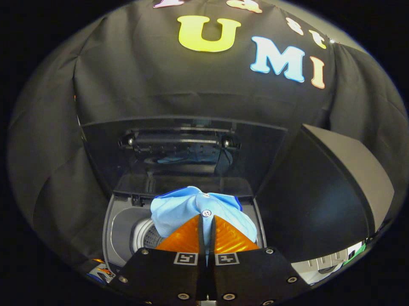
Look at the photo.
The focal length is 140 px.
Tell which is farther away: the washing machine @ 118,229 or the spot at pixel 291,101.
the spot at pixel 291,101

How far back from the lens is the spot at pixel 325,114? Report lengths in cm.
74.2 centimetres

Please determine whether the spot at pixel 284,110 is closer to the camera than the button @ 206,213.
no

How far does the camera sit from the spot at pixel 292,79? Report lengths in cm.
59.7 centimetres

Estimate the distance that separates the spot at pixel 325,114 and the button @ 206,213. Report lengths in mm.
1191 millimetres

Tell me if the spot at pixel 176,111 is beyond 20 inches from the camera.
yes

